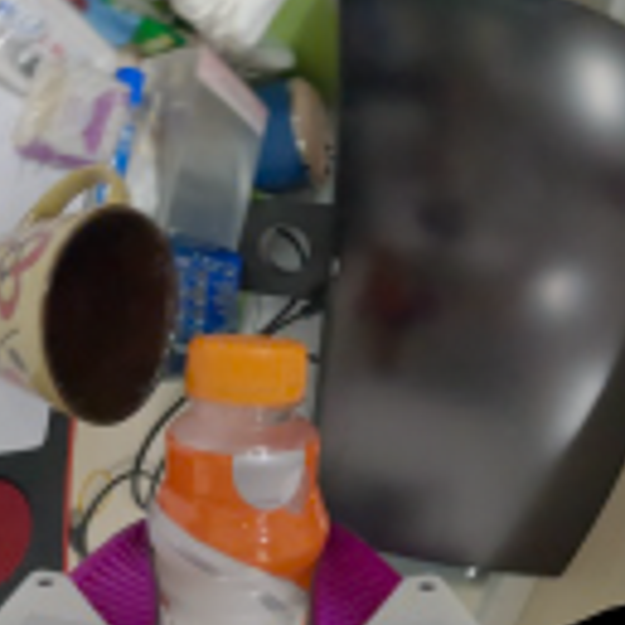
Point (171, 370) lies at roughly 0.394 metres from the camera.
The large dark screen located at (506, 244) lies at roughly 0.307 metres from the camera.
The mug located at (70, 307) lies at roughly 0.199 metres from the camera.
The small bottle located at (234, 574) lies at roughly 0.090 metres from the camera.
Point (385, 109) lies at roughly 0.313 metres from the camera.
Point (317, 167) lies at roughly 0.451 metres from the camera.
